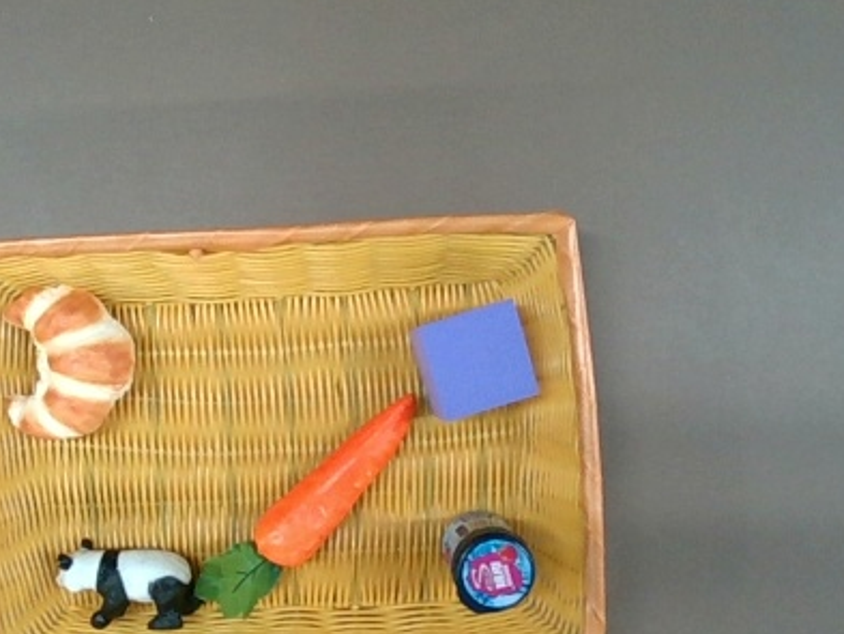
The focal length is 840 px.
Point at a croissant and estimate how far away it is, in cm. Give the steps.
Pixel: (84, 351)
Opposite edges: (65, 286), (75, 438)
Size in pixels = sqrt((75 - 65)**2 + (438 - 286)**2) = 152 px
Physical size ~ 9.7 cm
Depth = focal length * physical size / size in pixels = 840 * 9.7 / 152 = 53.6 cm
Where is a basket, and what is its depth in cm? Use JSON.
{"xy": [271, 332], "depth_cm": 56.8}
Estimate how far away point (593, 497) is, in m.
0.506
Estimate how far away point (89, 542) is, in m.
0.570
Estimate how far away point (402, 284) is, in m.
0.556
